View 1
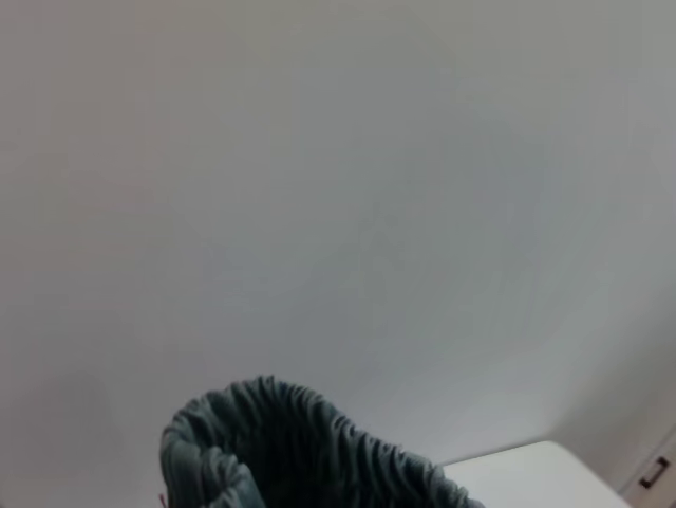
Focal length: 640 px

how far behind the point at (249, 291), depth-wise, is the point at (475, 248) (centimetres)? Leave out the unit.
10.9
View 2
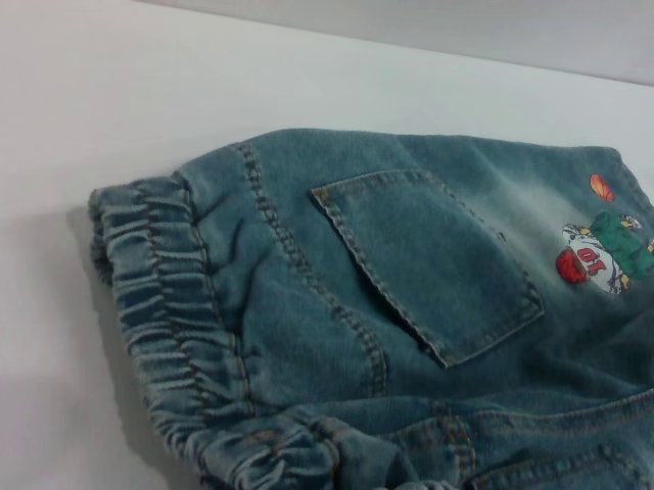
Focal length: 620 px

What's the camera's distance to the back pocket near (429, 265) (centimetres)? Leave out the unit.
35.9
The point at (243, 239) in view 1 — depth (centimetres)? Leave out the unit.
31.8
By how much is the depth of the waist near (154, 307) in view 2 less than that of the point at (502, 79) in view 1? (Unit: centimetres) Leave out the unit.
12.2
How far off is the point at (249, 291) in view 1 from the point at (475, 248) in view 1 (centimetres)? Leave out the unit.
18.2
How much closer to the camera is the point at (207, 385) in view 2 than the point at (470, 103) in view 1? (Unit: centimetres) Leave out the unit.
12.6
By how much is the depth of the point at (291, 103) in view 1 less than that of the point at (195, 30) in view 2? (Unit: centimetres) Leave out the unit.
8.7
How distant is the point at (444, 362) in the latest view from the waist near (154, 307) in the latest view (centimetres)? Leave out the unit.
14.0
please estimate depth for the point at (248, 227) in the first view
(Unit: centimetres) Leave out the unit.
31.5
